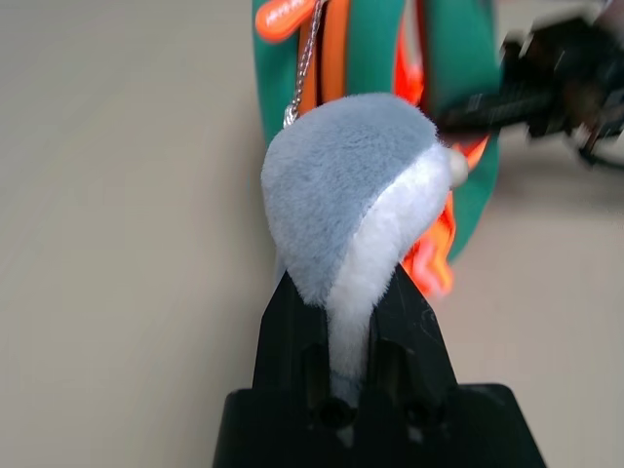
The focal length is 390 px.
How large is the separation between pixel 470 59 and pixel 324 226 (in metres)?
0.190

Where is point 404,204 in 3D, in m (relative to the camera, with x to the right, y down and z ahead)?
(0.022, -0.008, 0.095)

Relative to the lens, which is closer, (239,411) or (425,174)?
(239,411)

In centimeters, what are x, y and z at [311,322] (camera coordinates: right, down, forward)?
(0.0, 1.9, 8.6)

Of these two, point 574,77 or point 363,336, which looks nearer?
point 363,336

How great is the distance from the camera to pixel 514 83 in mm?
249

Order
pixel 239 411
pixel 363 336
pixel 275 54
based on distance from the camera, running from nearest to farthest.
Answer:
pixel 239 411, pixel 363 336, pixel 275 54

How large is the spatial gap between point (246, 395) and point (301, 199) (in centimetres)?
4.9

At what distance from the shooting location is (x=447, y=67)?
0.231 meters

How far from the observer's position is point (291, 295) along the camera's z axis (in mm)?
95

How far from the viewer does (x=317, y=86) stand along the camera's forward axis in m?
0.185

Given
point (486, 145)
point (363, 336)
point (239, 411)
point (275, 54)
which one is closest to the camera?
point (239, 411)

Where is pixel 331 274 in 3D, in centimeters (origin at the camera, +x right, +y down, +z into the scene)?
(0.4, 0.9, 9.0)

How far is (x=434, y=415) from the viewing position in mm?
62

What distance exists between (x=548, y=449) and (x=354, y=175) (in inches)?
10.19

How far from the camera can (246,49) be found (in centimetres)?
51.5

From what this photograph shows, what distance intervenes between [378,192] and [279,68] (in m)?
0.125

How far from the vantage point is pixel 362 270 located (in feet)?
0.295

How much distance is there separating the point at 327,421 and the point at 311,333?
0.071ft

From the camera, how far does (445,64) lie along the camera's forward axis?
0.230 metres

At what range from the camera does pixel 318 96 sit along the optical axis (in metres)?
0.187

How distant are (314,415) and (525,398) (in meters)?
0.266
